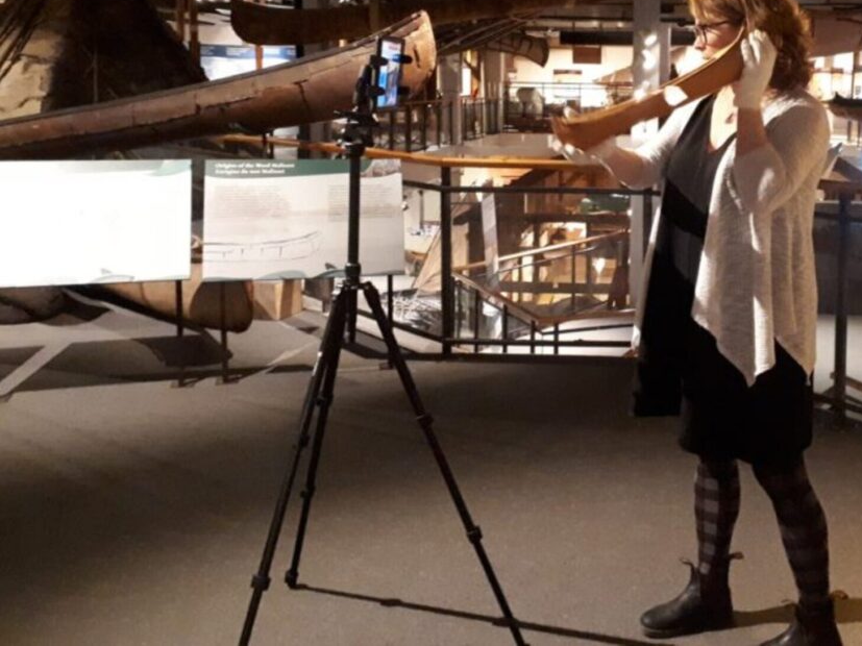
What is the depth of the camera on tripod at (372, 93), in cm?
241.8
